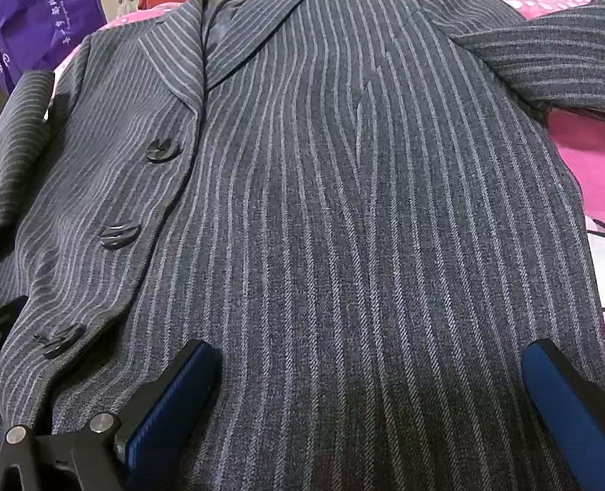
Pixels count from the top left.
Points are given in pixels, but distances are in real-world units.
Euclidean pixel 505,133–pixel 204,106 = 19 centimetres
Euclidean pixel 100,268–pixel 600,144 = 27 centimetres
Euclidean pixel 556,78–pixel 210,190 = 18 centimetres
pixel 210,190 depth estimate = 17 centimetres
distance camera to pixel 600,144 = 14 centimetres
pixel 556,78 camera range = 13 centimetres
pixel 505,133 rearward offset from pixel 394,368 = 4 centimetres
